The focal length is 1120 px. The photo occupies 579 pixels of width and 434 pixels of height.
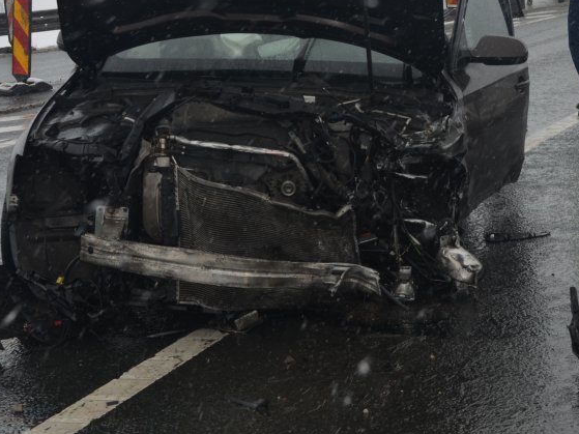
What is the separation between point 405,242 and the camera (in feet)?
15.1

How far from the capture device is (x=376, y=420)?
12.3 feet

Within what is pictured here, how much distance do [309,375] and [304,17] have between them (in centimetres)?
185

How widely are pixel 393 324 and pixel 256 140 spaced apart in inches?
37.2

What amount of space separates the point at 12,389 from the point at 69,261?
56 centimetres

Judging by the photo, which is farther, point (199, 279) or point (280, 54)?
point (280, 54)

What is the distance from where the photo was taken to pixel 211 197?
4.31 metres

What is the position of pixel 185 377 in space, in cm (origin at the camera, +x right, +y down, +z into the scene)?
(-38, 59, 424)

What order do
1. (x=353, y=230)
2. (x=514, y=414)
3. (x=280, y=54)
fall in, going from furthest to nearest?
(x=280, y=54) > (x=353, y=230) > (x=514, y=414)

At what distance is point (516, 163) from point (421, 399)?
276cm

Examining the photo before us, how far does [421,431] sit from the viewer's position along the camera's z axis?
143 inches

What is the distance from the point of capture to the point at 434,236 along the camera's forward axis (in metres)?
4.62

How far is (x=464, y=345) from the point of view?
4375 mm

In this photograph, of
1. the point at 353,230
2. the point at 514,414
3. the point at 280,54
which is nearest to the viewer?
the point at 514,414

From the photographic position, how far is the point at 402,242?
460cm

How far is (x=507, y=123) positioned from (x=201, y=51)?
1.72 m

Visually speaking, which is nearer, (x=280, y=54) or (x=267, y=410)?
(x=267, y=410)

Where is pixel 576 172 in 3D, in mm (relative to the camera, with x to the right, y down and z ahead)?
(1903, -291, 7308)

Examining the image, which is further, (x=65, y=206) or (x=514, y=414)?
(x=65, y=206)

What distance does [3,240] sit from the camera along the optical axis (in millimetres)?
4766

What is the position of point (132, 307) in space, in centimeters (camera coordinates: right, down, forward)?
(-61, 35, 451)

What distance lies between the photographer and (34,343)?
4.70 meters

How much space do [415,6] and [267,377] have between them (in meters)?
1.77
